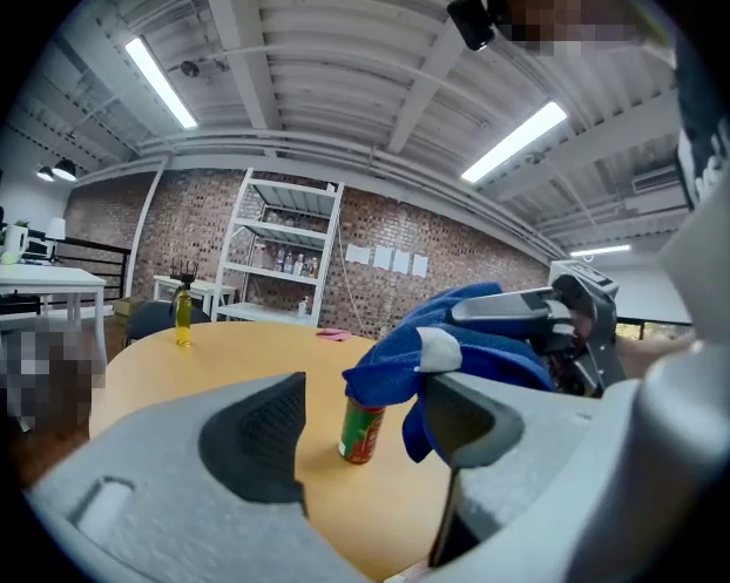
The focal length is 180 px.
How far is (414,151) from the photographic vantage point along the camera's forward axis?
1.981 metres

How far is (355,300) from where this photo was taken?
223.9cm

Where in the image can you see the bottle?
[363, 429]

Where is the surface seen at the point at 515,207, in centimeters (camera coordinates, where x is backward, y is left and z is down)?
(-241.7, -272.3, -152.5)

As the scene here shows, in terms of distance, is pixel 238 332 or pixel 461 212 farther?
pixel 461 212

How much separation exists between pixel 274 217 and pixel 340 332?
1.907 meters

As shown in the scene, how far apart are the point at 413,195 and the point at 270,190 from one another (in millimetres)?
1917

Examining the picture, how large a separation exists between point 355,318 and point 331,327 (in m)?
0.321

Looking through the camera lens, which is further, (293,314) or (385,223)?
(385,223)

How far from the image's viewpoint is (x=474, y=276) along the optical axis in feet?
8.563

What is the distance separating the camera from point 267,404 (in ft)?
0.219

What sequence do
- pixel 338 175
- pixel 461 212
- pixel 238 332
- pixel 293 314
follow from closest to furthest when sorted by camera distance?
pixel 238 332, pixel 293 314, pixel 338 175, pixel 461 212

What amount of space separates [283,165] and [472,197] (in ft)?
9.018

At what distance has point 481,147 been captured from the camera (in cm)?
156.4

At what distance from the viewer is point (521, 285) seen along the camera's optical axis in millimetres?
2906

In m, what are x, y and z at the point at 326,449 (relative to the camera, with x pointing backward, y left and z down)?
(-0.213, 0.058, 0.240)

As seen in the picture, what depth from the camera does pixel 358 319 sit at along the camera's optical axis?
2216mm

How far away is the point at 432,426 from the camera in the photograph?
76 mm
